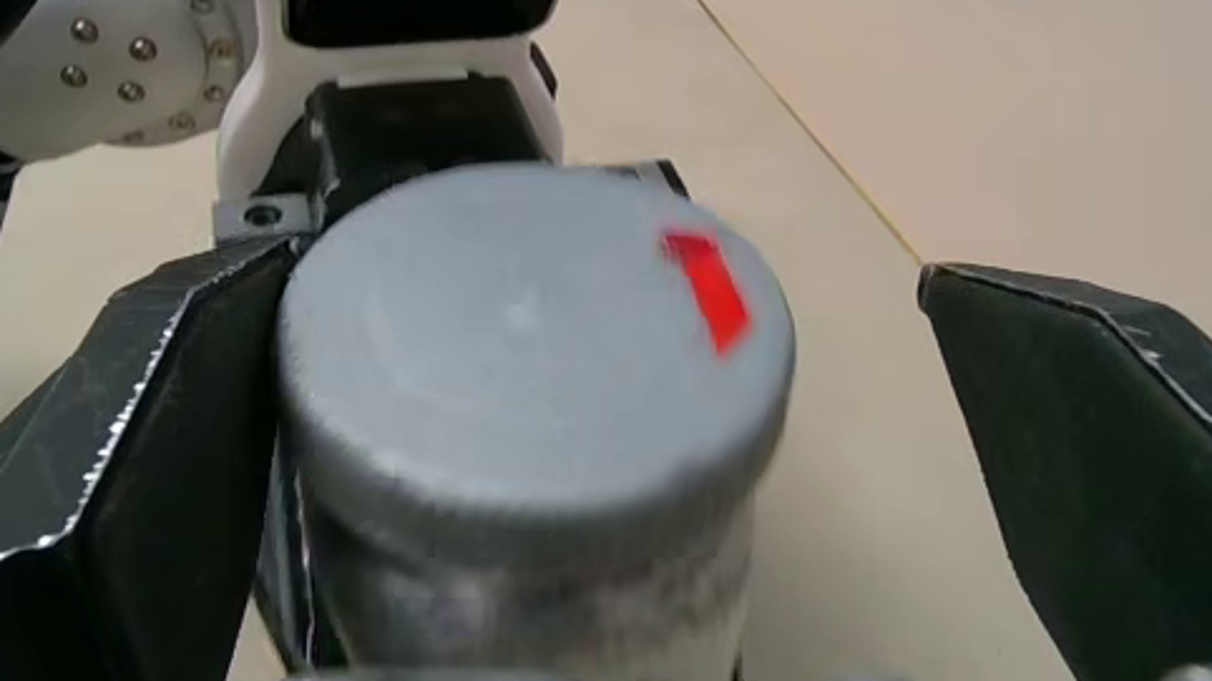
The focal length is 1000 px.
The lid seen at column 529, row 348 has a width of 0.04 m.
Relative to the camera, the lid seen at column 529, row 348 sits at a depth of 0.09 m.
